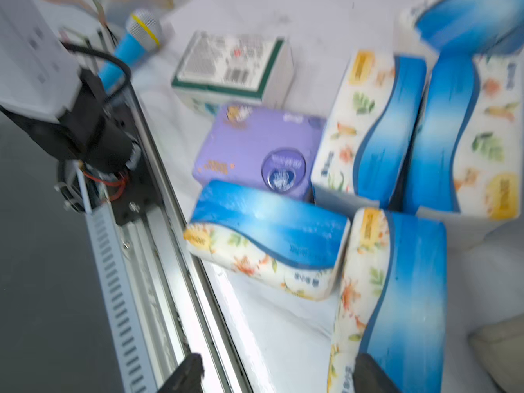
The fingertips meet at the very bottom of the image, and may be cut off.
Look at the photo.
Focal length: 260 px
* **the blue-and-white tissue pack at column 269, row 236 depth along approach from the fingertips:** 12.6 centimeters.
